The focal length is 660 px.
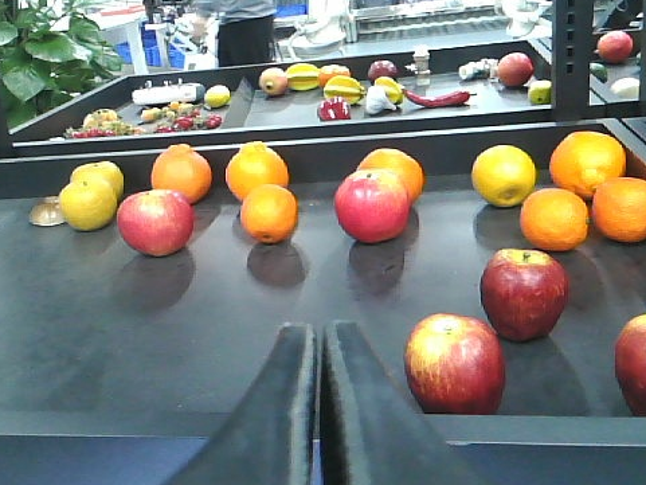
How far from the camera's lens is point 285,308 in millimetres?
731

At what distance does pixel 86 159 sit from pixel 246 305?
0.573m

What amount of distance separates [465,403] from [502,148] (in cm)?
50.1

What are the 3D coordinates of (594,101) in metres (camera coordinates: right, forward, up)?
(0.458, 1.125, 0.239)

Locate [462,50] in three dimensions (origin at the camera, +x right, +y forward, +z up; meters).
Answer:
(0.375, 1.772, 0.517)

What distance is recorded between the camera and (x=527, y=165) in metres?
0.896

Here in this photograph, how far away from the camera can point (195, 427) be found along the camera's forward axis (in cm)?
45.6

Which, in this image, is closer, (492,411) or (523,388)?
(492,411)

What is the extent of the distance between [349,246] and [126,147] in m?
0.592

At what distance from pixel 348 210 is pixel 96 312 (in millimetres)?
322

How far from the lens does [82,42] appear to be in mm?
2660

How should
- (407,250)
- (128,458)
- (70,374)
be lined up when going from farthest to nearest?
1. (407,250)
2. (70,374)
3. (128,458)

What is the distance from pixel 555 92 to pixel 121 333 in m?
0.739

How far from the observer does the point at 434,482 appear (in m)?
0.072

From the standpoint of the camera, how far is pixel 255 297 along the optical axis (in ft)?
2.494

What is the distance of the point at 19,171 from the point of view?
3.877 feet

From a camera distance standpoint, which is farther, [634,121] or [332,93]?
[332,93]

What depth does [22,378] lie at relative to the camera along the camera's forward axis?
25.97 inches

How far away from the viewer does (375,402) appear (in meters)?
0.090

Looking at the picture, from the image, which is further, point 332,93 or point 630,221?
point 332,93

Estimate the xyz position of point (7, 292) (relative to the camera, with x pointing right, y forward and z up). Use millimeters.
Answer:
(-397, 842, -62)

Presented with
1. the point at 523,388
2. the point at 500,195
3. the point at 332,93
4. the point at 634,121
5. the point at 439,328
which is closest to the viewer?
the point at 439,328

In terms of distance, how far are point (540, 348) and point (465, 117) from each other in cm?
61.8
